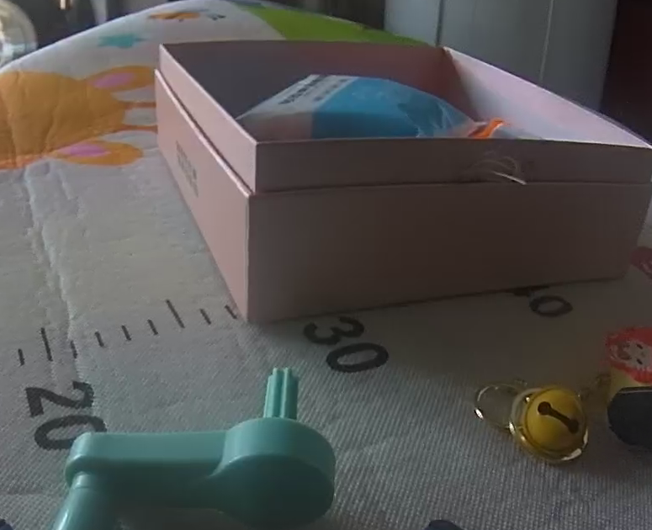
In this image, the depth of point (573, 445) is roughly 182 millimetres.
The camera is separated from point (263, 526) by 148 millimetres.
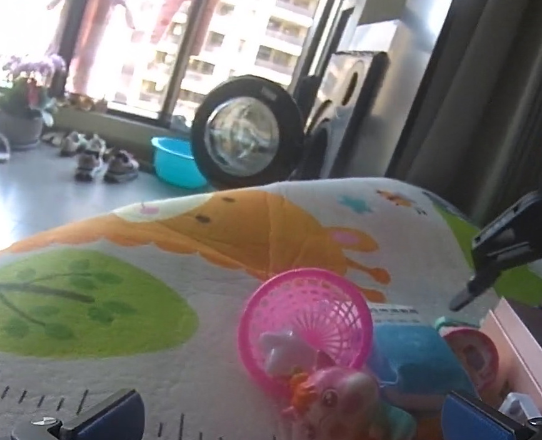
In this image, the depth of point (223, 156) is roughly 1926 millimetres.
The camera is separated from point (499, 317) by 343 millimetres.
